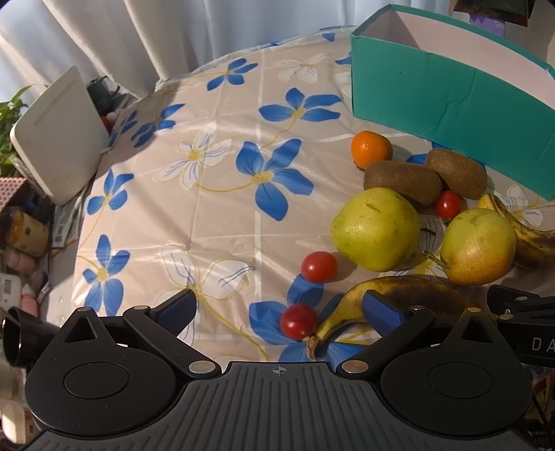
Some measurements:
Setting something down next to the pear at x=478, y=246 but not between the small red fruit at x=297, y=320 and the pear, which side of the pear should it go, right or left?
right

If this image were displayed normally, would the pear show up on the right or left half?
right

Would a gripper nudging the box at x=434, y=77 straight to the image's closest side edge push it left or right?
right

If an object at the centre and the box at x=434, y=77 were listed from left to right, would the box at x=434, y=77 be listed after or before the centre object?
after

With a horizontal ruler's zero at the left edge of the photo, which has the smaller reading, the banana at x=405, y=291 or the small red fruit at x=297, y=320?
the small red fruit

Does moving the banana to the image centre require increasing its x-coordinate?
no

